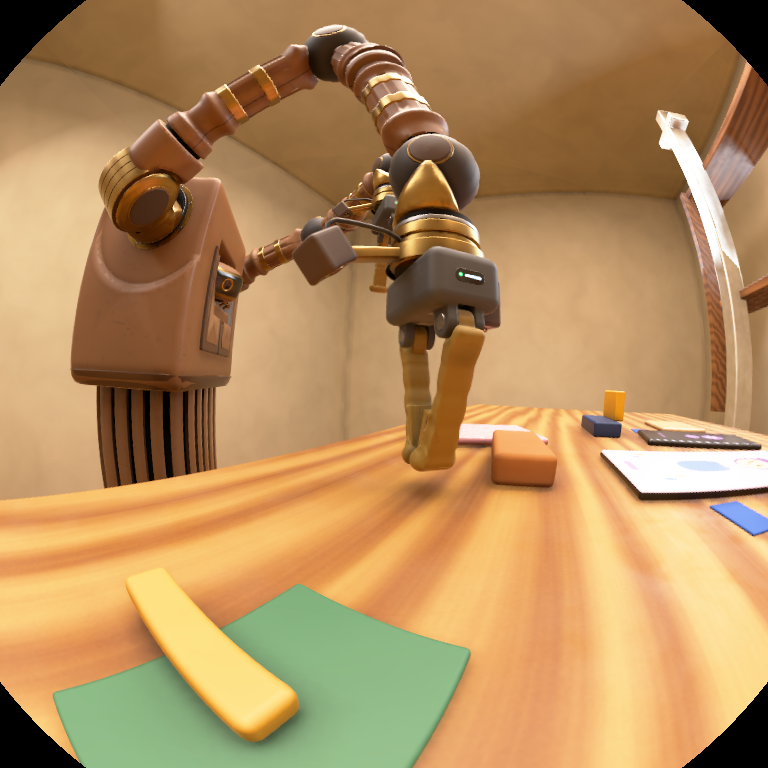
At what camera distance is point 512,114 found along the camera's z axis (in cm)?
123.1

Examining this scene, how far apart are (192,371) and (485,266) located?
1.366 feet

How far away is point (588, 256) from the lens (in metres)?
1.897

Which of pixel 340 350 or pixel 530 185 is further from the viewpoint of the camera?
pixel 340 350

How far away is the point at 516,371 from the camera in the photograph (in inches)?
88.07

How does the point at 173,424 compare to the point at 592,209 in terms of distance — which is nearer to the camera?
the point at 173,424

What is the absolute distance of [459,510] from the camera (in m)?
0.158

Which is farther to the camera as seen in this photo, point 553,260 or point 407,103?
point 553,260

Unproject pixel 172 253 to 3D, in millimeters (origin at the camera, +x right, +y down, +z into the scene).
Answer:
(-315, -195, 327)

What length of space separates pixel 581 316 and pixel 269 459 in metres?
2.498

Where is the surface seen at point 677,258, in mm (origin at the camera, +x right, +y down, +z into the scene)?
(2552, -1091, 1451)

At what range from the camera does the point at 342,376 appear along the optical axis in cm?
299.6

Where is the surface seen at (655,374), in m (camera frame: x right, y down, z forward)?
(2.183, -0.076, 1.639)

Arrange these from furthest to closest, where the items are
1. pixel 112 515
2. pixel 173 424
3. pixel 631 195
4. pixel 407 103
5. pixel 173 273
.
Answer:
pixel 631 195, pixel 173 424, pixel 173 273, pixel 407 103, pixel 112 515

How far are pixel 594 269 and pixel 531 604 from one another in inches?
106.12

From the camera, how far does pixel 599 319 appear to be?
6.184ft

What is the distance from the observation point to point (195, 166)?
9.64 inches

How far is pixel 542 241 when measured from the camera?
2.090 m

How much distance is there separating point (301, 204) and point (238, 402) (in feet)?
6.003

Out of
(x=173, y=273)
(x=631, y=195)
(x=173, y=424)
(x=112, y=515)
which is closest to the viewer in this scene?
(x=112, y=515)

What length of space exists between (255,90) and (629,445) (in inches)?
26.48

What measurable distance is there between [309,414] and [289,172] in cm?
223.1

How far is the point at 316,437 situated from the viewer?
2.669 metres
